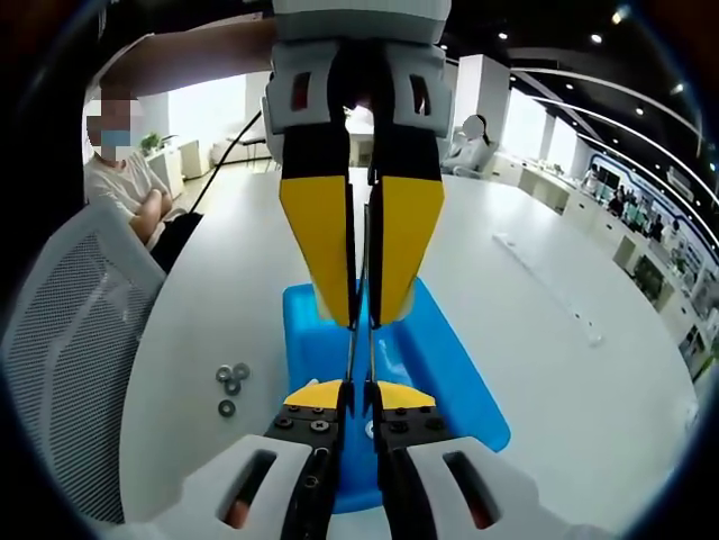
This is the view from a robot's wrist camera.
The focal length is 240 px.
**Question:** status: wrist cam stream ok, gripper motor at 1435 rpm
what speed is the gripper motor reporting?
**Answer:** 1435 rpm

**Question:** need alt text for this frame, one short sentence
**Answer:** A yellow and black gripper hovers over a blue tray on a white table in a bright office.

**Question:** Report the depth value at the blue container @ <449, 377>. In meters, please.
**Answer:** 0.160 metres

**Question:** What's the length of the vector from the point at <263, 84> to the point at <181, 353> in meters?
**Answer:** 4.460 metres

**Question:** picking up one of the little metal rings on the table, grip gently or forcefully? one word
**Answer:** Gently

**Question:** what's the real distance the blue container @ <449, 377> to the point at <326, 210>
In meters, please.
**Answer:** 0.155 metres

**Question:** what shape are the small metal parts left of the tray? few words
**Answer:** round, ring-like

